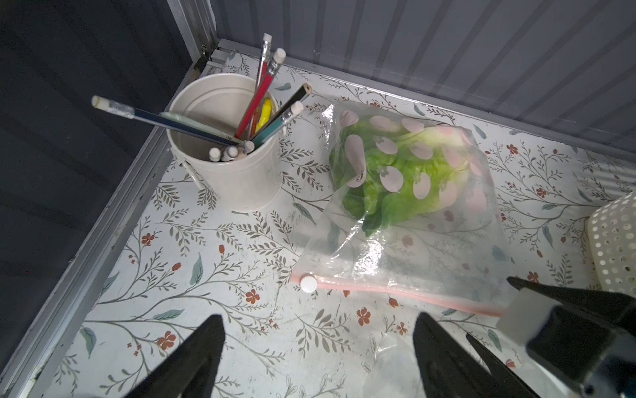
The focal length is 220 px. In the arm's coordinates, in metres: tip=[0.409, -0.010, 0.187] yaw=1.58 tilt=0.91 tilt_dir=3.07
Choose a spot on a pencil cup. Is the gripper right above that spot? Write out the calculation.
Pencil cup: pixel (246, 181)
Where the gripper would land: (301, 315)
Error right in the image ≈ -0.060 m
Error up in the image ≈ 0.112 m
Image right, in the arm's axes = (cos(yaw), sin(yaw)) = (cos(1.58), sin(1.58)) = (-0.009, 1.000)
Image up, in the arm's axes = (-sin(yaw), cos(yaw)) = (-1.000, -0.009)
Move = error right × image right + error up × image up = -0.060 × (-0.009, 1.000) + 0.112 × (-1.000, -0.009) = (-0.111, -0.061) m
Target = tip + move = (0.409, -0.010) + (-0.111, -0.061) = (0.298, -0.071) m
Length of the move = √((-0.111)² + (-0.061)²) = 0.127 m
Lined up (within 0.02 m)? 0.127 ≥ 0.02, so no
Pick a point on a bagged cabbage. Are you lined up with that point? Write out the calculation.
Bagged cabbage: pixel (396, 167)
Where the gripper would land: (301, 315)
Error right in the image ≈ 0.085 m
Error up in the image ≈ 0.124 m
Image right, in the arm's axes = (cos(yaw), sin(yaw)) = (cos(1.58), sin(1.58)) = (-0.009, 1.000)
Image up, in the arm's axes = (-sin(yaw), cos(yaw)) = (-1.000, -0.009)
Move = error right × image right + error up × image up = 0.085 × (-0.009, 1.000) + 0.124 × (-1.000, -0.009) = (-0.125, 0.084) m
Target = tip + move = (0.409, -0.010) + (-0.125, 0.084) = (0.284, 0.074) m
Length of the move = √((-0.125)² + 0.084²) = 0.151 m
Lined up (within 0.02 m)? 0.151 ≥ 0.02, so no
